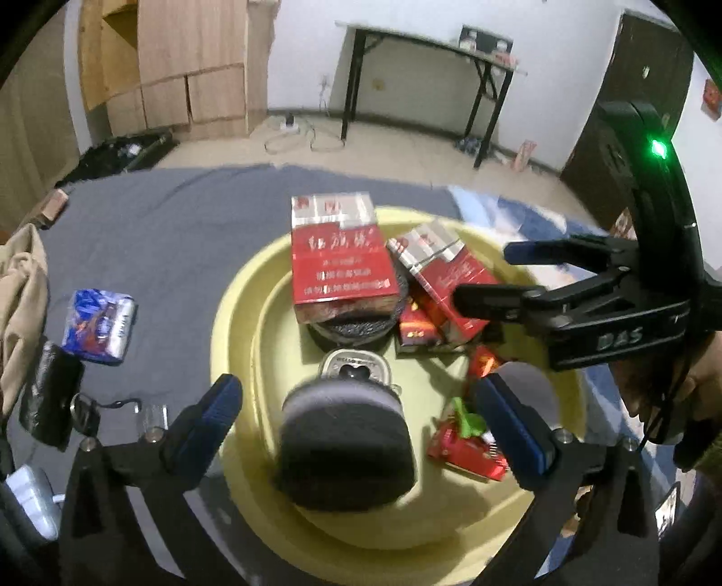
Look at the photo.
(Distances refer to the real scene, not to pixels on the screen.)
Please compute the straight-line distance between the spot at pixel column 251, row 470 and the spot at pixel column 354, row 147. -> 1.535 m
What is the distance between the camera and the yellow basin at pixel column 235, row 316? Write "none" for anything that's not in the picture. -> 0.161 m
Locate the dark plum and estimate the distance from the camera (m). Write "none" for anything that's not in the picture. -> none
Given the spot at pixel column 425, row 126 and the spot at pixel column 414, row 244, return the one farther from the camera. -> the spot at pixel column 425, row 126
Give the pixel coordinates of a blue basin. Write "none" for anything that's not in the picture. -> none
